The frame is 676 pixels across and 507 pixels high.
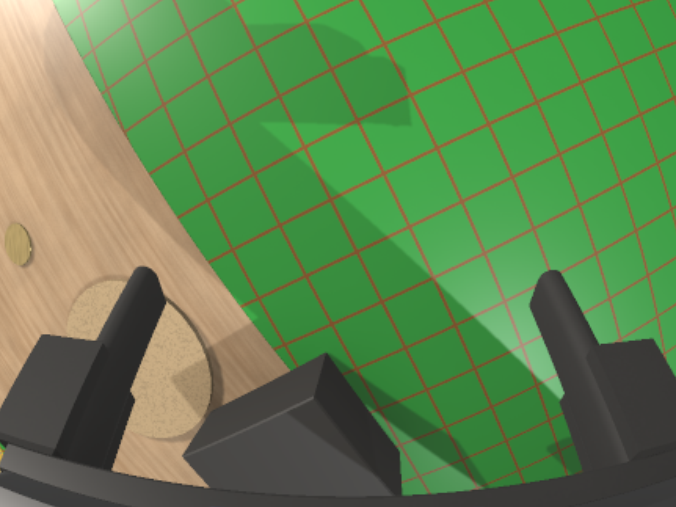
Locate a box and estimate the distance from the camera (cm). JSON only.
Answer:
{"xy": [297, 440], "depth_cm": 17.1}

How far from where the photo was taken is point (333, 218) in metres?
0.195

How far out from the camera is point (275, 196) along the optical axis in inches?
7.70

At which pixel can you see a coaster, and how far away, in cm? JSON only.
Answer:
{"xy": [165, 369], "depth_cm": 21.6}

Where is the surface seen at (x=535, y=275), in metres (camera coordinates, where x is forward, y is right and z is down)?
(0.191, 0.095, 0.011)

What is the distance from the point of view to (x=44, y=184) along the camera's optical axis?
20.6 cm

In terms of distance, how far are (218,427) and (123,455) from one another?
11.1 centimetres

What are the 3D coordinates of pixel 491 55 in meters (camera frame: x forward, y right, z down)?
(0.172, 0.070, -0.090)

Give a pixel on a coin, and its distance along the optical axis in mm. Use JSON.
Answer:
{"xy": [18, 244], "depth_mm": 214}

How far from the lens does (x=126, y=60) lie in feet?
0.617

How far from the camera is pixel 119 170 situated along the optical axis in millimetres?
200

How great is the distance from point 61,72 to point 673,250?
35.2 centimetres

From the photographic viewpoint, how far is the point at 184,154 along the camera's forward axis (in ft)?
0.641

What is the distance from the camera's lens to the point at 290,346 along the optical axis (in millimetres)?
210

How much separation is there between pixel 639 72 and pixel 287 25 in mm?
177

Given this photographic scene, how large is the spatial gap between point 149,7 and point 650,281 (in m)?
0.300

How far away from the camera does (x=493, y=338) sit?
200 millimetres
